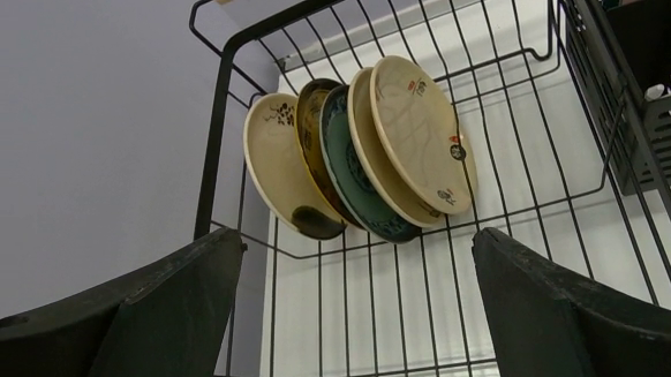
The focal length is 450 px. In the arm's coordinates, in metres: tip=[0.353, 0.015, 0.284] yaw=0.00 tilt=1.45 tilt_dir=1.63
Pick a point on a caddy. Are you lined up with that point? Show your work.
Caddy: pixel (663, 74)
Where the gripper would land, going straight down: (507, 362)
Error right in the picture: about 0.152 m
Error up in the picture: about 0.163 m
Picture right, in the arm's axes = (cos(yaw), sin(yaw)) = (cos(0.00), sin(0.00)) = (1.000, 0.000)
Picture up, in the arm's axes = (-sin(yaw), cos(yaw)) = (0.000, 1.000)
Move = error right * picture right + error up * picture up = 0.152 * (1.000, 0.000) + 0.163 * (0.000, 1.000) = (0.152, 0.163) m
Goal = tip + move = (0.353, 0.015) + (0.152, 0.163) = (0.505, 0.178) m
Length of the move = sqrt(0.152^2 + 0.163^2) = 0.223 m
Lined up (within 0.02 m)? 0.223 >= 0.02, so no
